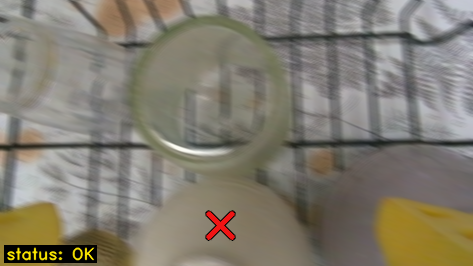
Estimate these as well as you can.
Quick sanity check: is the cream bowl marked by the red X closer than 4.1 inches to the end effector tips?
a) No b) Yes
b) Yes
